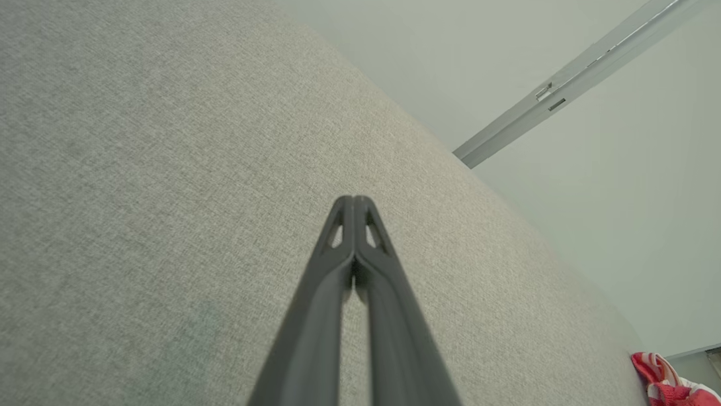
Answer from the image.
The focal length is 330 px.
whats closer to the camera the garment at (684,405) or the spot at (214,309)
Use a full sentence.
Between the spot at (214,309) and the garment at (684,405), the nearer to the camera turns out to be the spot at (214,309).
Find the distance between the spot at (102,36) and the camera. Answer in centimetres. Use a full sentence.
The spot at (102,36) lies at roughly 17.7 cm from the camera.
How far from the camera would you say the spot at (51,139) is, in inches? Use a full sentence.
The estimated depth of the spot at (51,139) from the camera is 5.3 in.
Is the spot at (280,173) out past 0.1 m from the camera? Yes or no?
Yes
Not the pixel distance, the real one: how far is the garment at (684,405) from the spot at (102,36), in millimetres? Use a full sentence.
The real-world distance between the garment at (684,405) and the spot at (102,36) is approximately 686 mm.
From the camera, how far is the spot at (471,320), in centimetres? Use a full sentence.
The estimated depth of the spot at (471,320) from the camera is 26.3 cm.
